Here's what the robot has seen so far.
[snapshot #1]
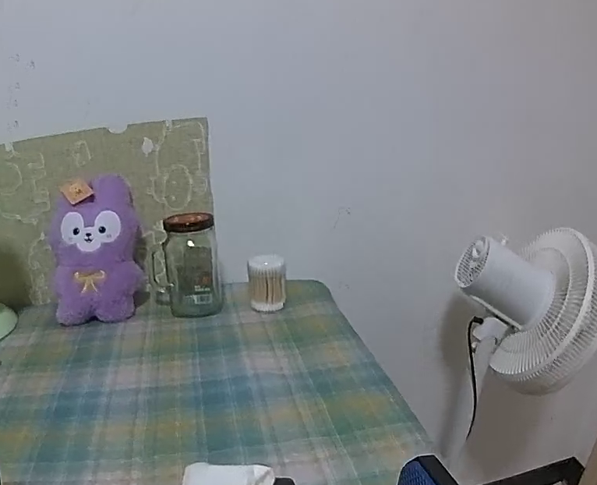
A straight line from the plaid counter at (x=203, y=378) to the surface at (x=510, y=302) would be 49.2 centimeters long.
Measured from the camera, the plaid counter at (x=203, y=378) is 51.1 centimeters away.
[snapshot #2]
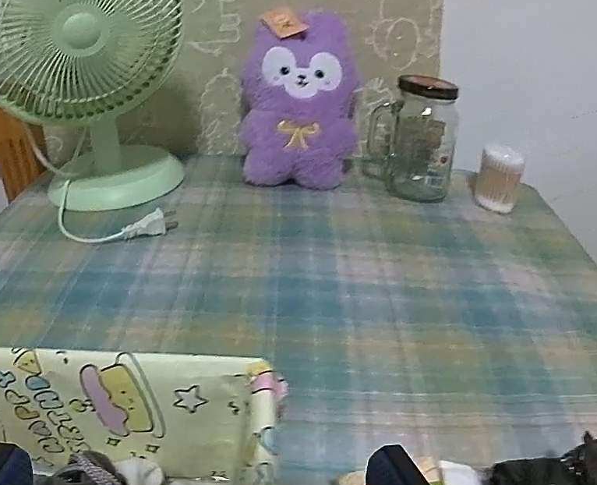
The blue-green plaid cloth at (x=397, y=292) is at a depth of 40.3 centimeters.
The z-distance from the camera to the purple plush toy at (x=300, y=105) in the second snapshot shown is 52.9 centimeters.
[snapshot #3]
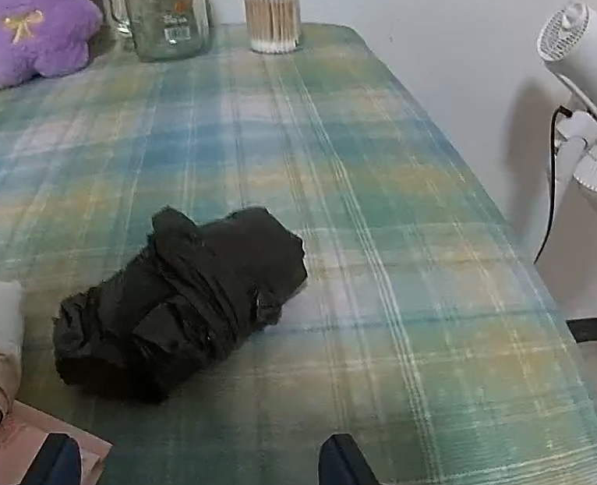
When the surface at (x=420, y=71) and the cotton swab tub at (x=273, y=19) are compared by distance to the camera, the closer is the cotton swab tub at (x=273, y=19).
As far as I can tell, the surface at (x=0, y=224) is 24.3 centimeters from the camera.
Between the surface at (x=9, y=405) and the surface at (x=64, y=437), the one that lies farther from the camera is the surface at (x=9, y=405).
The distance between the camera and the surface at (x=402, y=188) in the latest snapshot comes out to 26.9 centimeters.
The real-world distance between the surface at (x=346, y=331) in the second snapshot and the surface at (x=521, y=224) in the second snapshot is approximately 32.2 centimeters.
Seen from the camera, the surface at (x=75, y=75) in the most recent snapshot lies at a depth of 44.7 centimeters.
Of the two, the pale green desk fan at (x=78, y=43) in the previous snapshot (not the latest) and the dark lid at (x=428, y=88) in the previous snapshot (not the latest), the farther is the dark lid.
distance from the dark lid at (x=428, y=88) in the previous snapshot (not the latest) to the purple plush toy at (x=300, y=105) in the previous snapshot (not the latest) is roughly 14.5 centimeters
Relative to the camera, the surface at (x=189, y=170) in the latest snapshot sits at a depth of 28.1 centimeters.
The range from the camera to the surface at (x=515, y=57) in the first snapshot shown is 81.5 centimeters.
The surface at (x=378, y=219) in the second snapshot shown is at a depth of 51.6 centimeters.
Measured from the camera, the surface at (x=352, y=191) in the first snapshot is 80.6 centimeters away.
